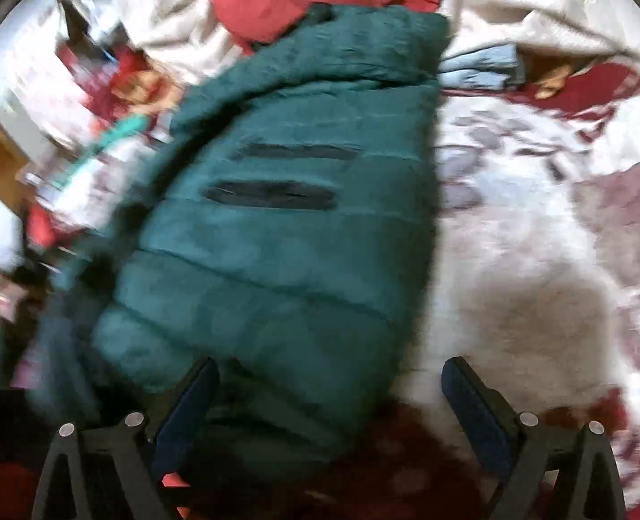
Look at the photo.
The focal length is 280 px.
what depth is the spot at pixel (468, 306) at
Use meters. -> 0.110 meters
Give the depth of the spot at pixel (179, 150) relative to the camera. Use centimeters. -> 26.0 centimeters
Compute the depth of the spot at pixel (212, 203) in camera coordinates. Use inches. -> 7.0 inches
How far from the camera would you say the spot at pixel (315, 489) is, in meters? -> 0.088 meters
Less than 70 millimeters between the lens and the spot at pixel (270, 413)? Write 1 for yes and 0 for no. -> 0
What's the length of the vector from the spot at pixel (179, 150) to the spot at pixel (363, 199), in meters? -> 0.233 meters
